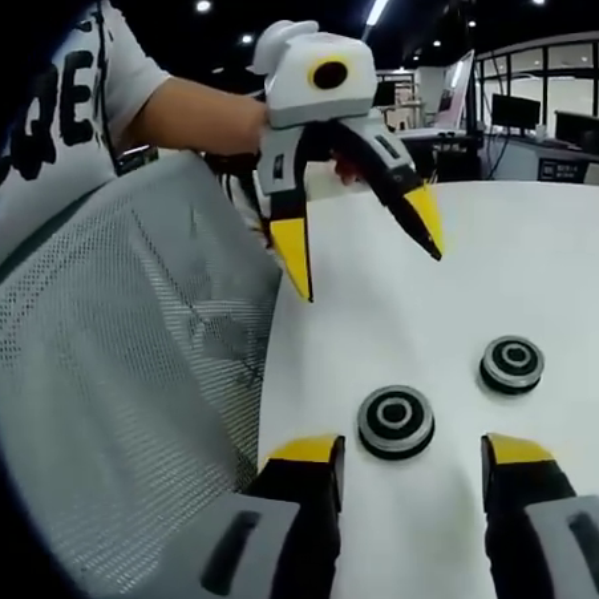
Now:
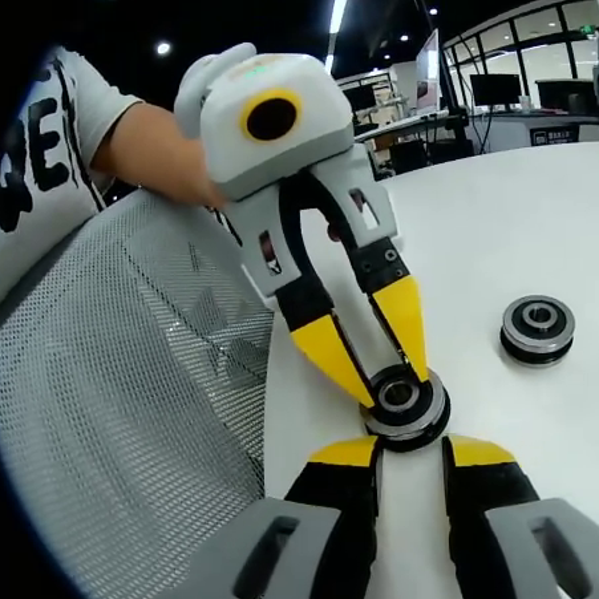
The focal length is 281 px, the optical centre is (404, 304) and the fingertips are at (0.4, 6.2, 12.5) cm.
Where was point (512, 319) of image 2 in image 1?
[492, 353]
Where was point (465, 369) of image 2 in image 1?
[446, 390]
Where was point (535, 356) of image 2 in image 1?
[506, 388]
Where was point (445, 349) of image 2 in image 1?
[431, 369]
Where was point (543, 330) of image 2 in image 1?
[517, 367]
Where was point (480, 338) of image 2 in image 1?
[462, 363]
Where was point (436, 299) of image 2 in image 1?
[428, 321]
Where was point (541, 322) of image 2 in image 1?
[516, 360]
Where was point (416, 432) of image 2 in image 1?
[403, 446]
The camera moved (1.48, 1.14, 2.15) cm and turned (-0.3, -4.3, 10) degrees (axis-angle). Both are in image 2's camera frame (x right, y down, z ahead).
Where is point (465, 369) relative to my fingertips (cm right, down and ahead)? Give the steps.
Match in image 1: (446, 390)
Lens distortion: small
Corrected for the turn = (446, 390) rotated by (0.3, 4.3, -10) degrees = (482, 379)
Parallax in x = 482 - 465 = 17 px
Pixels from centre = 482 - 404 = 78 px
Depth = (focal length * move right - pixels from centre * move ahead) / parallax = (281 * 1.48 - 78 * 2.15) / 17 = (415.88 - 167.7) / 17 = 248.18 / 17 = 14.6 cm
Right of the camera ≈ 3.3 cm
Down from the camera ≈ 3.5 cm
Offset = (right, down, depth) - fingertips = (3.3, 3.5, 14.6) - (0.4, 6.2, 12.5) = (2.9, -2.7, 2.1) cm
Between the fingers? no
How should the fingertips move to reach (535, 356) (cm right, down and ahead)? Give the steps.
Match in image 1: (506, 388)
Lens distortion: too large to triangulate
Estimated depth ≈ 13.1 cm
Right of the camera ≈ 6.7 cm
Down from the camera ≈ 2.7 cm
Offset = (right, down, depth) - fingertips = (6.7, 2.7, 13.1) - (0.4, 6.2, 12.5) = (6.3, -3.5, 0.6) cm
Between the fingers? no
